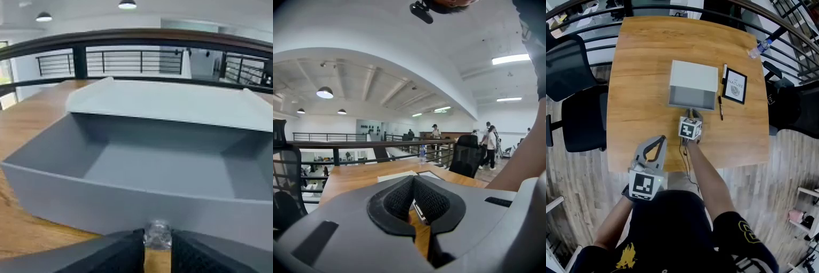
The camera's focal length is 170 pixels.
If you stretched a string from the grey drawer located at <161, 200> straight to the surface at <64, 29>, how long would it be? The estimated distance from the surface at <64, 29> to the grey drawer located at <161, 200> is 654.3 cm.
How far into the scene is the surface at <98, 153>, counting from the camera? The picture puts the surface at <98, 153> at a depth of 22.8 cm.
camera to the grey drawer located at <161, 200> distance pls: The z-distance from the camera to the grey drawer located at <161, 200> is 10.5 cm.
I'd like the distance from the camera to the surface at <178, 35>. The surface at <178, 35> has a depth from the camera of 70.4 cm.
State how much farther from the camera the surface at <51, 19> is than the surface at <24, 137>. The surface at <51, 19> sits deeper in the scene than the surface at <24, 137>, by 461.1 cm.
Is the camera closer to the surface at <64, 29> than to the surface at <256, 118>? No
